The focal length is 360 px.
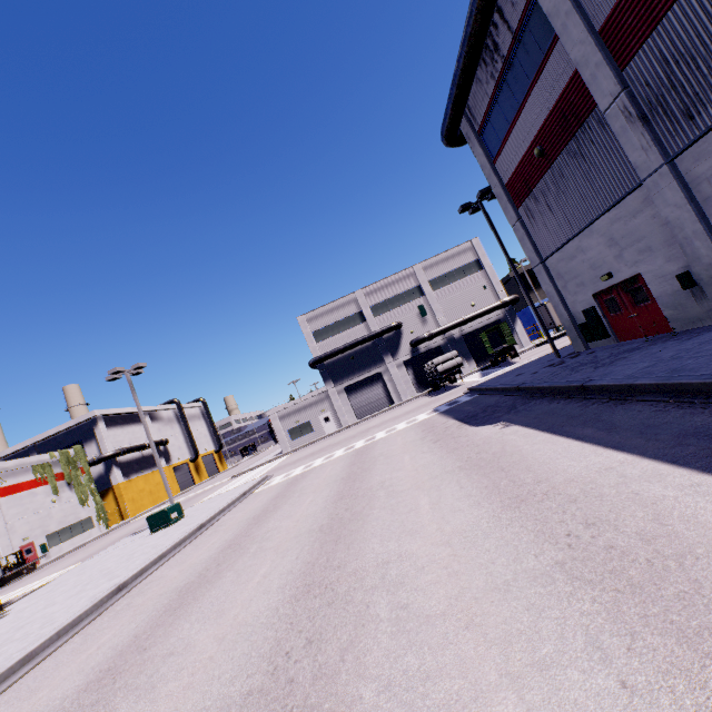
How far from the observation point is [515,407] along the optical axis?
12836mm

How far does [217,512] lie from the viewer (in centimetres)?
1755

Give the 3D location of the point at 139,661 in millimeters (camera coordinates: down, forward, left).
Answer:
(5090, 5934, 3607)

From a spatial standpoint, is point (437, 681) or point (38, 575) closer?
point (437, 681)

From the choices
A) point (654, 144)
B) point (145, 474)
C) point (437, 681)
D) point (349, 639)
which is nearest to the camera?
point (437, 681)

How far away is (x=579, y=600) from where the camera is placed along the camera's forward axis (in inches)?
130

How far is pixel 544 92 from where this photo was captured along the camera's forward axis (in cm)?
1352

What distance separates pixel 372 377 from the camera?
4447 centimetres

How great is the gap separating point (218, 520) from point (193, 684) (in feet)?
43.3

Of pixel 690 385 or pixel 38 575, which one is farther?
pixel 38 575

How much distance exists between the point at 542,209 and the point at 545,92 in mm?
4642

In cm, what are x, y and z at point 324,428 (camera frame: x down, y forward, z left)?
(901, 4400, 392)

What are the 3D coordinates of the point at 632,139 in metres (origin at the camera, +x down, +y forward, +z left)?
(-6.55, 10.78, -8.37)

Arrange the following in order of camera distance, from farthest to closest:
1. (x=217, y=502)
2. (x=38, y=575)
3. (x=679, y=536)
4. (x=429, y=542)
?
1. (x=38, y=575)
2. (x=217, y=502)
3. (x=429, y=542)
4. (x=679, y=536)

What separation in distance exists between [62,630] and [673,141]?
20754 millimetres

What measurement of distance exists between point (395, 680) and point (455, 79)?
20602 mm

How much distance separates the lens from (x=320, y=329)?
4531cm

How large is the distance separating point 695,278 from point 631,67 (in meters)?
6.45

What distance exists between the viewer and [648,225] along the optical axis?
38.5ft

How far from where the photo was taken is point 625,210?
1230 cm

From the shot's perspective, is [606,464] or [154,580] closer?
[606,464]

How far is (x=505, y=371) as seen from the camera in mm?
24797

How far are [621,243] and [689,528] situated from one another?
42.1ft
